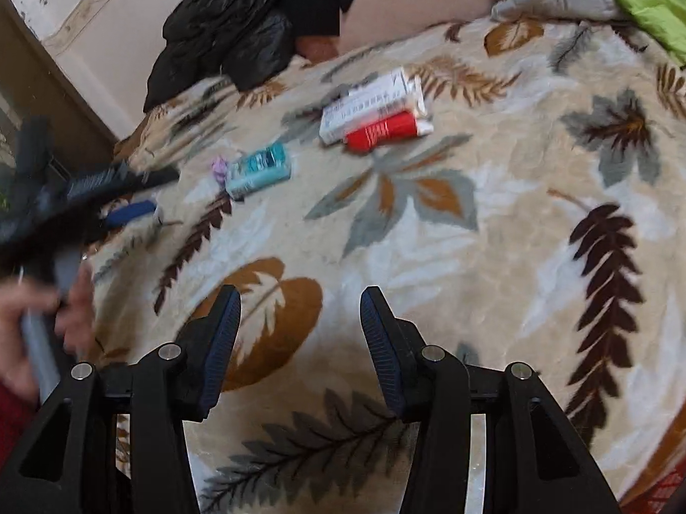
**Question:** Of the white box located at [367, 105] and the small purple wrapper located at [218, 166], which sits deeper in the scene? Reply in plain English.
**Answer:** The farther one is the small purple wrapper.

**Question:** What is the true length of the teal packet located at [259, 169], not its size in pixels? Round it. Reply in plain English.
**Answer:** Looks like 8 cm.

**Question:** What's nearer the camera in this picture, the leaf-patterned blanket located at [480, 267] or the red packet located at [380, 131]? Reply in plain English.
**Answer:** Pretty sure it's the leaf-patterned blanket.

